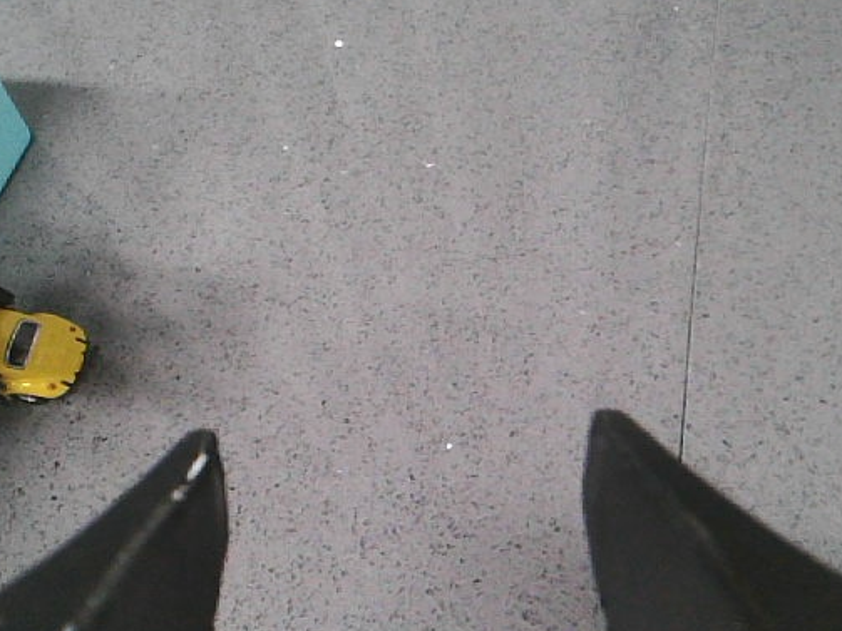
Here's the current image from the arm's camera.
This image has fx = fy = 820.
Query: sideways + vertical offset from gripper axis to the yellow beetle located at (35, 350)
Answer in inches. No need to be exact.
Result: To line the gripper up with the yellow beetle located at (35, 350) in its own frame, it should move 8 in to the left and 5 in down.
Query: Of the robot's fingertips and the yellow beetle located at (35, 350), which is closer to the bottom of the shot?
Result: The robot's fingertips are nearer the bottom of the shot than the yellow beetle located at (35, 350).
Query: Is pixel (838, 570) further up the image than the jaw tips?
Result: No.
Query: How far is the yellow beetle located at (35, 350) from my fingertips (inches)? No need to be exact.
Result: About 14 in from the yellow beetle located at (35, 350).
